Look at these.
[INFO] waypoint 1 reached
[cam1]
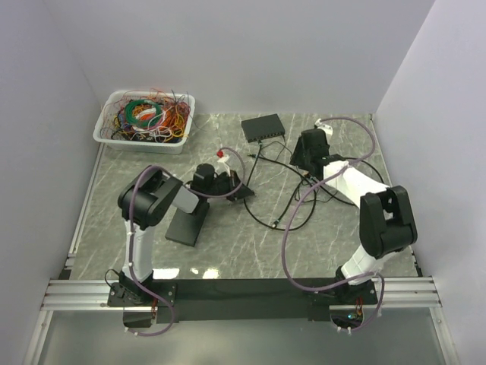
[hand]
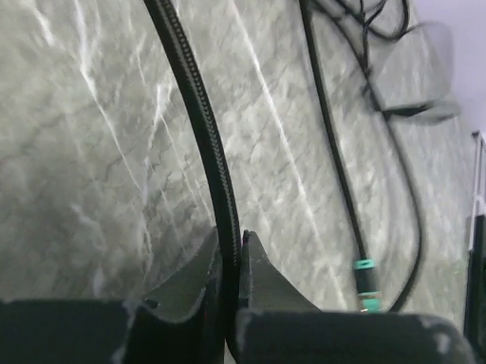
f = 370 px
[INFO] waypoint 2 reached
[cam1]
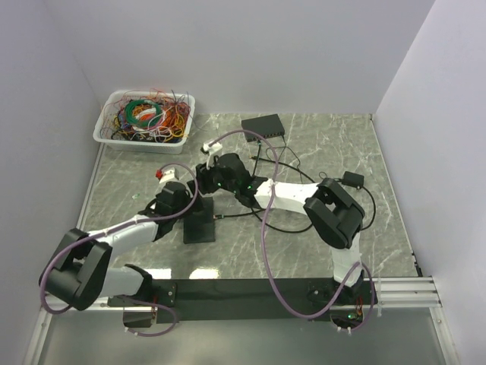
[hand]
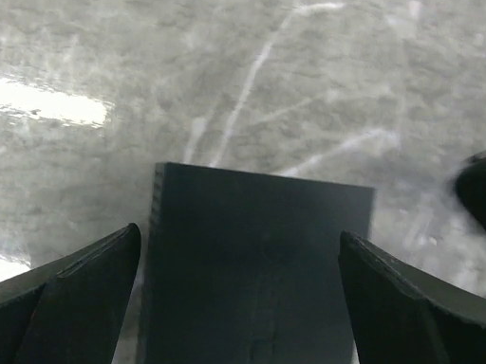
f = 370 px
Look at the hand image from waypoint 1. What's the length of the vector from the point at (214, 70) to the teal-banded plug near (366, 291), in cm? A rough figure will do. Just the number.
17
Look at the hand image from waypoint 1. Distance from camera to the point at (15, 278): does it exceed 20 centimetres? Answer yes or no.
No.
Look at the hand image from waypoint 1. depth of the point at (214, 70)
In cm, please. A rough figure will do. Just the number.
19
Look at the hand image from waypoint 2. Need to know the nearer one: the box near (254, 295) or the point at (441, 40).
box near (254, 295)
